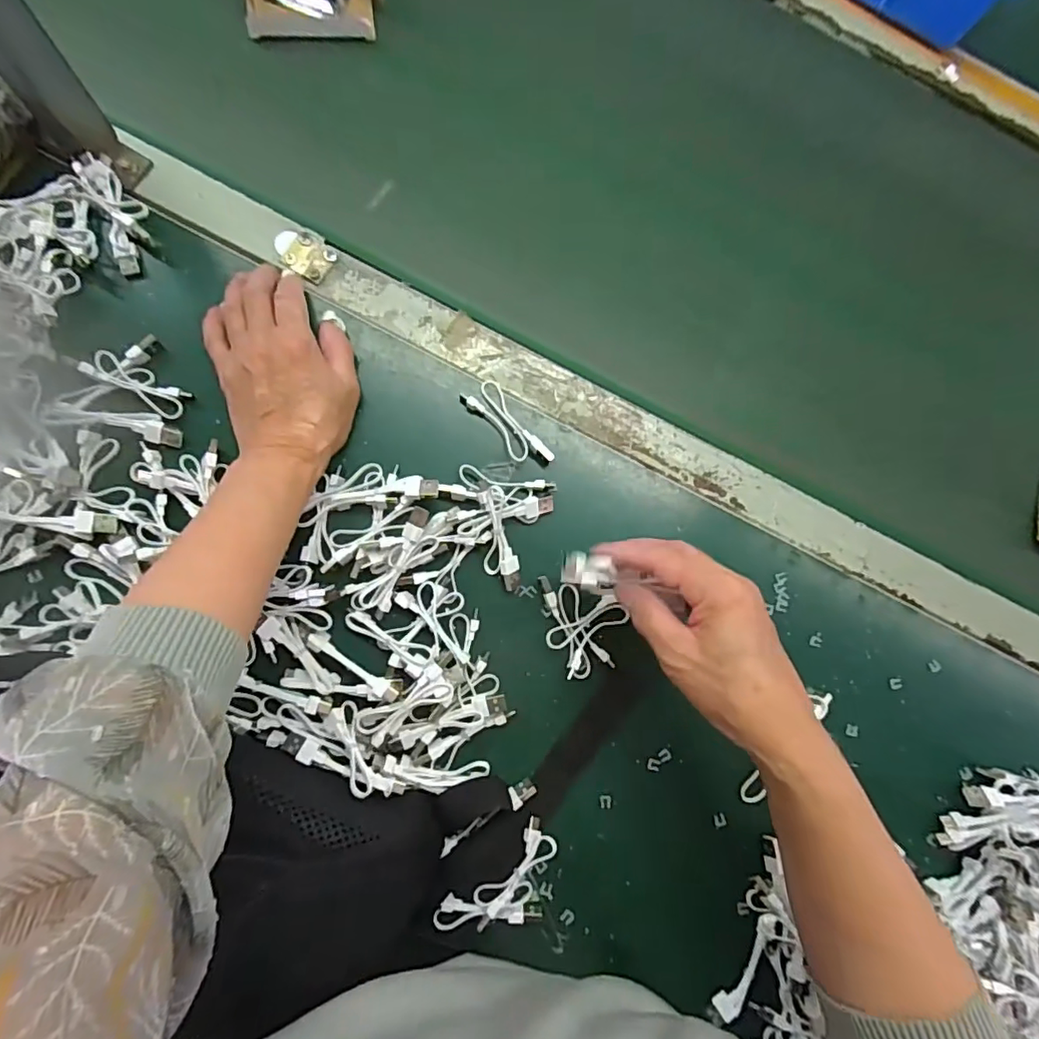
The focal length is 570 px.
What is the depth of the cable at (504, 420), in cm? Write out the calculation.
Opposite edges: (480, 385), (549, 464)
Physical span ≈ 7.7 cm
Apparent span = √((549 - 480)² + (464 - 385)²) = 105 px
Depth = focal length · physical span / apparent span = 570 · 7.7 / 105 = 41.8 cm
